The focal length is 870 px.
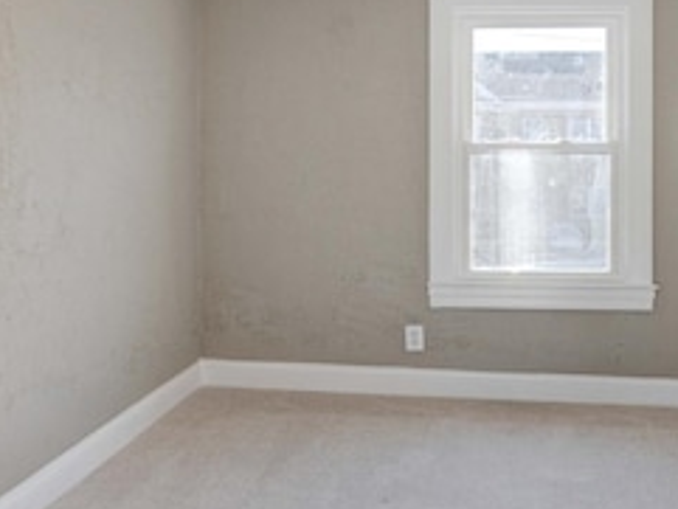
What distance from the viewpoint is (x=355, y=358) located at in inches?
180

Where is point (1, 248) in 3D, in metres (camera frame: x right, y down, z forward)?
(-1.06, -0.03, 2.95)

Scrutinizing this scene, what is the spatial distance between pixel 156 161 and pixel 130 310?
0.70m

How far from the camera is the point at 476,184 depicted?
4345 mm

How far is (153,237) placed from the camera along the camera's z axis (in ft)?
13.6

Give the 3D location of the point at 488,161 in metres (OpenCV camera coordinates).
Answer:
(0.76, -0.47, 4.32)

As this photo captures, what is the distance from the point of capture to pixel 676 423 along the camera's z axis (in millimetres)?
3970

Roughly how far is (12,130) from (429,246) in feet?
6.95

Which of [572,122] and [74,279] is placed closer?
[74,279]

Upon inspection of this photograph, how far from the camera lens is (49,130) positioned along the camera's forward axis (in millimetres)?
3181

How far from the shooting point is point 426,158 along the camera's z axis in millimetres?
4358

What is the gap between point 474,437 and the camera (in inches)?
153

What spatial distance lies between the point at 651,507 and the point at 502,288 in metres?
1.46

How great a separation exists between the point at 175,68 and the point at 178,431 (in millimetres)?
1694

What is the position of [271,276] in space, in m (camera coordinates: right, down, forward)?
(-0.33, 0.10, 4.62)

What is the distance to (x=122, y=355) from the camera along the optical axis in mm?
3884

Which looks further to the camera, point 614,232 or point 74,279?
point 614,232

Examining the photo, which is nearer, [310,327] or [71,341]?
[71,341]

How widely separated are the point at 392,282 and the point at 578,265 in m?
0.94

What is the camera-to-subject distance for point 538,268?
14.2 ft

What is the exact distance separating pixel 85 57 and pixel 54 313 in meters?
0.96
